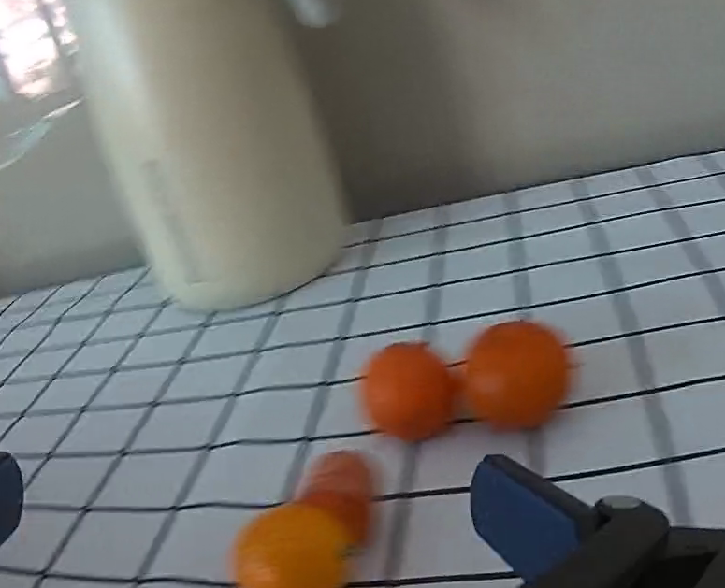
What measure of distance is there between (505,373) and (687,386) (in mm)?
77

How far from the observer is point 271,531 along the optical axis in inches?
7.99

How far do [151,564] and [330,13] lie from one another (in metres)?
0.29

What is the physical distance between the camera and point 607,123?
0.48 meters

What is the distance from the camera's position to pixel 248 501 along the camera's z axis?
0.873 feet

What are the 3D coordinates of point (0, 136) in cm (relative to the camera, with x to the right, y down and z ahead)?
(-32.4, -14.6, 56.2)

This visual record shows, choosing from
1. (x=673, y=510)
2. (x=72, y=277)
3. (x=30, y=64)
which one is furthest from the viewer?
(x=72, y=277)

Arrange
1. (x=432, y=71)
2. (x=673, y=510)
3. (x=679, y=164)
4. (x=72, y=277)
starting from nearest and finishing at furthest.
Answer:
(x=673, y=510), (x=679, y=164), (x=432, y=71), (x=72, y=277)

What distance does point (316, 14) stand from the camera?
1.185ft

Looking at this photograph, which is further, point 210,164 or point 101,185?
point 101,185

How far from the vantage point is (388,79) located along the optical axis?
492mm

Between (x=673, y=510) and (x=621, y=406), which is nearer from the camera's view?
(x=673, y=510)

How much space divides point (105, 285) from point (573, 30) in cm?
41.1

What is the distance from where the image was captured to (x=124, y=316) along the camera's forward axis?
0.47m

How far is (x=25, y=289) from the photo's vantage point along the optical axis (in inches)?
24.91

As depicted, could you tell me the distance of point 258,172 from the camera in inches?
15.76

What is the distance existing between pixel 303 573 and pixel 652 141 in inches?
16.21

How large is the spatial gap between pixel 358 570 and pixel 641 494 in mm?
98

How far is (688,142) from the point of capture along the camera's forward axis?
47.2 cm

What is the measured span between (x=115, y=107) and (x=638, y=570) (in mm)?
384

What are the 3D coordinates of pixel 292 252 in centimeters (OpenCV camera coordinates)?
(-4.2, -2.5, 42.2)

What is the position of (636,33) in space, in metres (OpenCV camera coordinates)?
(0.199, -0.181, 0.446)

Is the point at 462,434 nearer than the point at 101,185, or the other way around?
the point at 462,434
